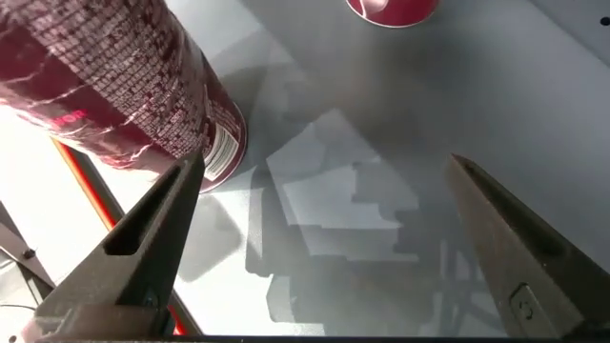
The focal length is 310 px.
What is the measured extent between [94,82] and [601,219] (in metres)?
0.262

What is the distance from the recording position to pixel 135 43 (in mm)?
82

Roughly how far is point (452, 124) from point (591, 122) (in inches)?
3.52

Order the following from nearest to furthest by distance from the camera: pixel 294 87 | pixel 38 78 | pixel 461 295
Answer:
pixel 38 78
pixel 461 295
pixel 294 87

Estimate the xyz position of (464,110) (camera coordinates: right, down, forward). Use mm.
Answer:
(107, -40, 206)

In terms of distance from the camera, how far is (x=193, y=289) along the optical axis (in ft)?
0.602

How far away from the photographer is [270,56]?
219 mm

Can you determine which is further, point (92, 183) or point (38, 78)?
point (92, 183)

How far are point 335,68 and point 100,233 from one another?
0.183m

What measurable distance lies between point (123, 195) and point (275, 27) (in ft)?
0.503

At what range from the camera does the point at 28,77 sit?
0.067 metres

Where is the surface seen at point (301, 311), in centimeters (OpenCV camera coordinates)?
(-0.1, 8.1, 17.9)

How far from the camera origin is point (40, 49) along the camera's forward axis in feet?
0.212

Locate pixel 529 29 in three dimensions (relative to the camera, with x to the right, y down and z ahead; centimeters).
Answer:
(16.0, -10.1, 21.8)

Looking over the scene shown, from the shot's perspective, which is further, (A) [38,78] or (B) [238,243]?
(B) [238,243]

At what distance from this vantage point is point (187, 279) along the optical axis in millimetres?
184

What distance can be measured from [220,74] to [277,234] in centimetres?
11.8

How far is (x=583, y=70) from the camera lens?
20.9cm

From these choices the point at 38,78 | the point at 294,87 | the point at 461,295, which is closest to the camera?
the point at 38,78

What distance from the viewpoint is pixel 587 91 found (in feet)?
0.674

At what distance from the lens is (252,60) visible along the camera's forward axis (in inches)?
8.62

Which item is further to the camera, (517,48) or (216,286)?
(517,48)

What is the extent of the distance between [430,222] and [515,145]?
77 mm
